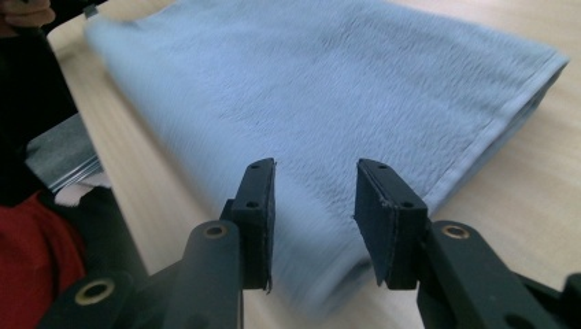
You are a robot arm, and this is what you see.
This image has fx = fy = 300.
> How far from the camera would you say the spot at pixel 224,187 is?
It's about 197 mm away.
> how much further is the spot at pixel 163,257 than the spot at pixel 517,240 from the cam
Looks like 39 mm.
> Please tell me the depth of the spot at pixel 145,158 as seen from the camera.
It's roughly 249 mm from the lens.
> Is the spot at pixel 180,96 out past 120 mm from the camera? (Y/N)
Y
